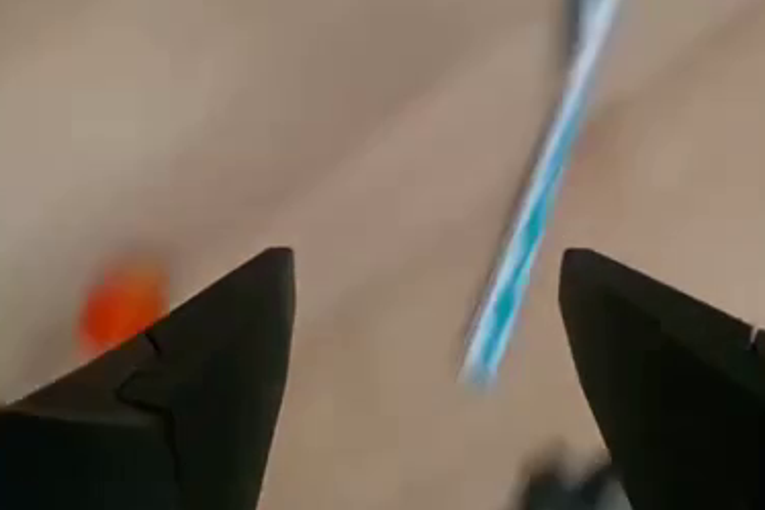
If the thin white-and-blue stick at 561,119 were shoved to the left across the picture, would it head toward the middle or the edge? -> The middle.
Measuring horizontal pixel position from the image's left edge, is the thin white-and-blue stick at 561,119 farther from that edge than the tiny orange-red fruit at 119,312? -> Yes.
